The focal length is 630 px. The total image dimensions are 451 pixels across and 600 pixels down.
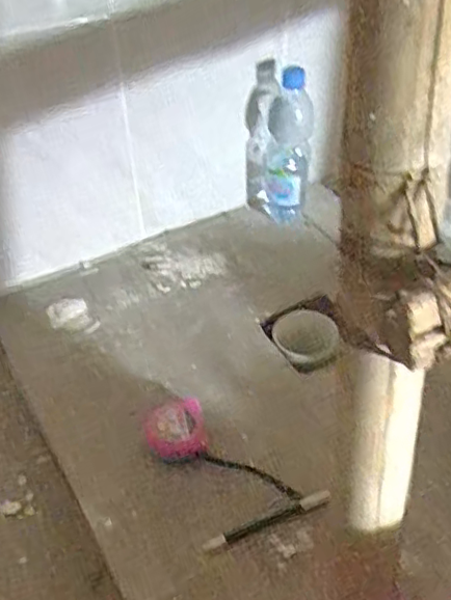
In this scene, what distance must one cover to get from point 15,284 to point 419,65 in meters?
0.725

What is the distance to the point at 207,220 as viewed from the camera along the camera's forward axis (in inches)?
40.72

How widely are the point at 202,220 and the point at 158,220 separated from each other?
0.250ft

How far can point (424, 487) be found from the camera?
2.196 ft

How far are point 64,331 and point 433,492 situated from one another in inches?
20.35

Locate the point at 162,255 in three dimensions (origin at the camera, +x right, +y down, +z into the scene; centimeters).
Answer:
(-9.4, -6.6, 95.3)

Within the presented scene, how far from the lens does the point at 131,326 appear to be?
0.867m

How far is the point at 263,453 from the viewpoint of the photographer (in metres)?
0.704

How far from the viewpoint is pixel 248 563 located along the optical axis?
0.616 meters

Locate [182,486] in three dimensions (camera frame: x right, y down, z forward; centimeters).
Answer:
(-4.6, 20.0, 66.5)

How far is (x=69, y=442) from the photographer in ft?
2.560

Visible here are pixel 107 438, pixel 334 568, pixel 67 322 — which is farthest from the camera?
pixel 67 322

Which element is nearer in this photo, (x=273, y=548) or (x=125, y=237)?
(x=273, y=548)

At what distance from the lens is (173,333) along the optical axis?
2.822 ft

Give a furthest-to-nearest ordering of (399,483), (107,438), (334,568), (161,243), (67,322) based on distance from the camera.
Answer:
(161,243) → (67,322) → (107,438) → (334,568) → (399,483)

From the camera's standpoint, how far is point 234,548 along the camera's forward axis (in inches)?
24.61

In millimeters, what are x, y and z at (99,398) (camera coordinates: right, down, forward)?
(-161, 126, 806)

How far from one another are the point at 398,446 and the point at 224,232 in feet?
1.887

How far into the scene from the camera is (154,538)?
0.638 m

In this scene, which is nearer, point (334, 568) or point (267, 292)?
point (334, 568)

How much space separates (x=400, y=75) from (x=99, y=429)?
22.47 inches

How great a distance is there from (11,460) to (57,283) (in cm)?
26.1

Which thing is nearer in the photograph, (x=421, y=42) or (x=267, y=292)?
(x=421, y=42)
